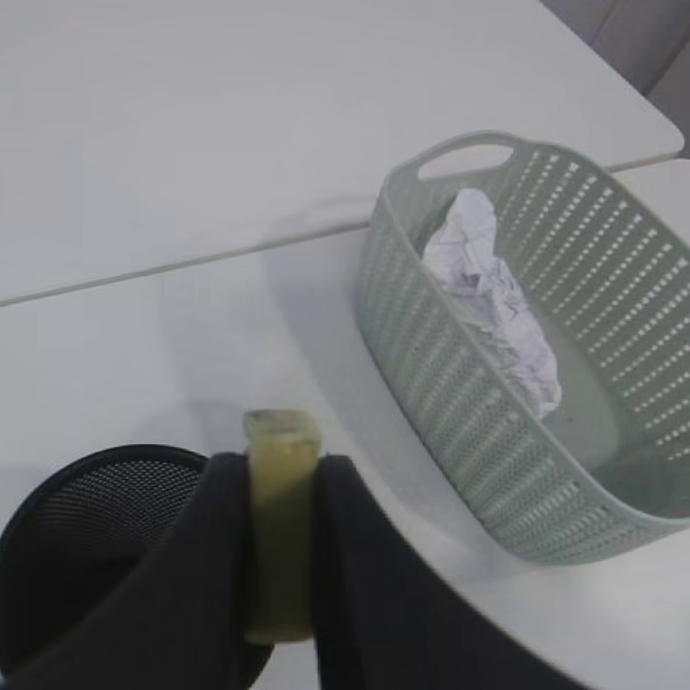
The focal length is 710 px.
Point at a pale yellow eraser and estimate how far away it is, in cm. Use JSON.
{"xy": [281, 546], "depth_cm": 11.0}
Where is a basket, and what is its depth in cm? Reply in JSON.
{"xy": [483, 431], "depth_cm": 30.8}
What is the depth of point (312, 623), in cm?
11.0
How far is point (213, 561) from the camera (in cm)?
8.5
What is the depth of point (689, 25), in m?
1.43
